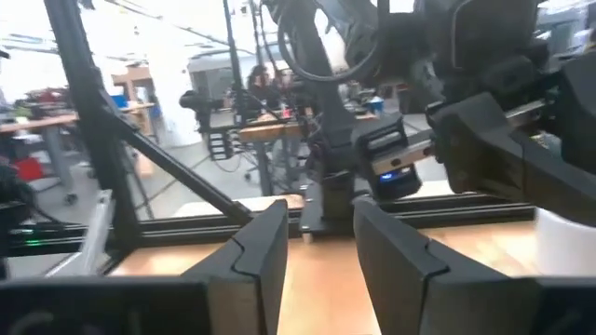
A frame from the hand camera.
[request] What's the camera depth reading for the point at x=344, y=125? Give it in cm.
[reply] It's 43.1 centimeters away.
[request] What's the camera depth reading for the point at x=391, y=299? Give it in cm.
[reply] It's 7.9 centimeters away.
[request] What's the camera depth reading for the point at x=441, y=311? Give it in cm.
[reply] It's 5.8 centimeters away.
[request] What's the camera depth reading for the point at x=351, y=159? Give it in cm.
[reply] It's 43.1 centimeters away.
[request] What's the camera depth reading for the point at x=486, y=79? Give it in cm.
[reply] It's 18.0 centimeters away.
[request] What's the camera depth reading for the point at x=180, y=71? Give it in cm.
[reply] It's 411.3 centimeters away.
[request] Distance, the point at x=344, y=117 to the point at x=441, y=311? Give it in cm.
[reply] About 39.2 centimeters.
